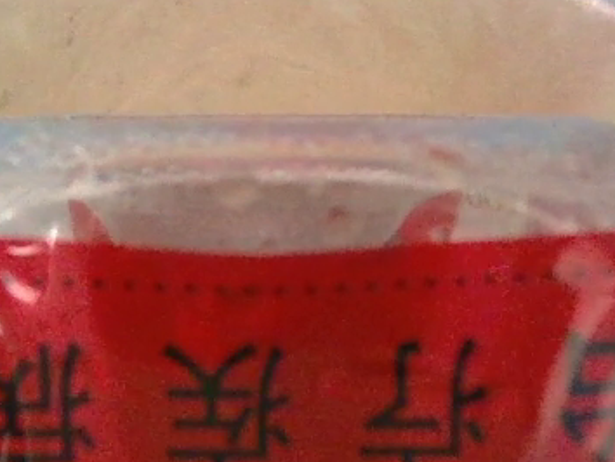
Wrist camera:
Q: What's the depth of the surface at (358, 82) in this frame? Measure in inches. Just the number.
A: 7.7
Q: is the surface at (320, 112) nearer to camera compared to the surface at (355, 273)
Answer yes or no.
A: no
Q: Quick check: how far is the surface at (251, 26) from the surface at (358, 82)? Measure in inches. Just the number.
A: 1.4
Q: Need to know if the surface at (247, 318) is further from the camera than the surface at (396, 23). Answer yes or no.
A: no
